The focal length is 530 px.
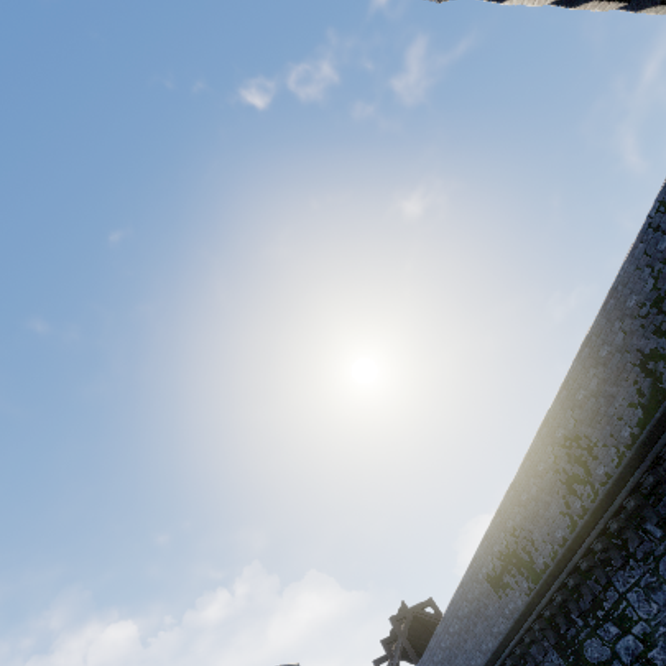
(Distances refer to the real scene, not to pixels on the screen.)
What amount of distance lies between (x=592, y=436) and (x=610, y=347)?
2.61 meters

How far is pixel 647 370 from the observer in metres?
12.9

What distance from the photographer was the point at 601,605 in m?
15.9

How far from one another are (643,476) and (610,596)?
4.61 meters

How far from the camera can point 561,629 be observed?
17.2m

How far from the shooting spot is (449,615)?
22.5 meters

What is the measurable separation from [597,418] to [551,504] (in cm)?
357

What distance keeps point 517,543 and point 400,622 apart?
57.7 ft

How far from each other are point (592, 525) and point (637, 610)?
2610 mm

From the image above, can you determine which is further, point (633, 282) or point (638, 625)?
point (638, 625)

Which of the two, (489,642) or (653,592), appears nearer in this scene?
(653,592)

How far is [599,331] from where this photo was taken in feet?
45.4

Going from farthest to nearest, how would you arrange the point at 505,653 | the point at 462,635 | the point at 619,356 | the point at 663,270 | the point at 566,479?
the point at 462,635, the point at 505,653, the point at 566,479, the point at 619,356, the point at 663,270

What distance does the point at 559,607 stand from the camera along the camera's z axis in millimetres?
17370

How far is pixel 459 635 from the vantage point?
72.5ft

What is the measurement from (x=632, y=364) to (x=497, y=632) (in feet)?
41.3

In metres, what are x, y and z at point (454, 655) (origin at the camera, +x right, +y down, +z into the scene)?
(5.36, 14.42, 22.73)

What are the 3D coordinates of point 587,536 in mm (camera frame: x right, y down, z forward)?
(7416, 6051, 15415)

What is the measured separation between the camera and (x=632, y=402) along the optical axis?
13.4 meters

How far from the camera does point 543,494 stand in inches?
648

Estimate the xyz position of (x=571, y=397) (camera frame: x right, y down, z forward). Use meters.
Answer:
(6.60, 1.88, 14.93)

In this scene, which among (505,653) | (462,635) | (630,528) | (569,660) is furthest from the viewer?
(462,635)

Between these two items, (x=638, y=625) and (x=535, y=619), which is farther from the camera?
(x=535, y=619)
